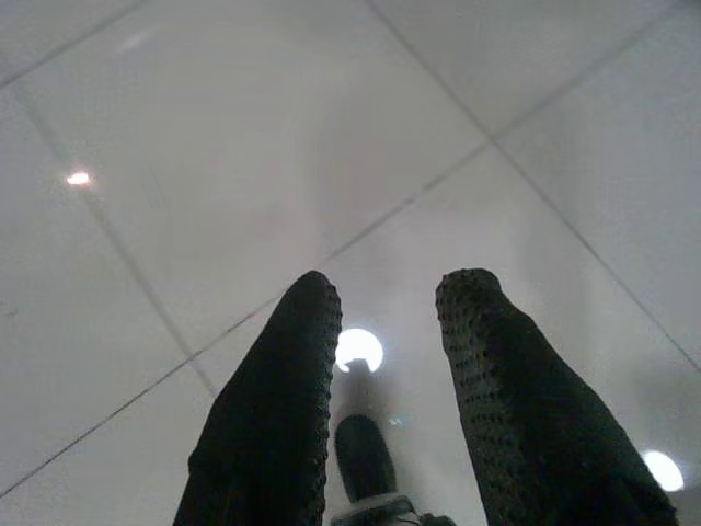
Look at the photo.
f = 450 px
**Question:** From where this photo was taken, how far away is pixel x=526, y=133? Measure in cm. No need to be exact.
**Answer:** 68 centimetres

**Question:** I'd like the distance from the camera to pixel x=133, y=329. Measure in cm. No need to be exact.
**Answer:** 62 centimetres

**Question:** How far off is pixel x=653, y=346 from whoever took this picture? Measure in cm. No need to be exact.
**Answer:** 61 centimetres

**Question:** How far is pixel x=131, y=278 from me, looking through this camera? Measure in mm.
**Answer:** 630 millimetres

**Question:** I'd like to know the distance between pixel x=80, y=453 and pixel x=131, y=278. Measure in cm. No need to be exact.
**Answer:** 24 centimetres

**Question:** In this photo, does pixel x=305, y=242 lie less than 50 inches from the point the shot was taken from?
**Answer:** yes

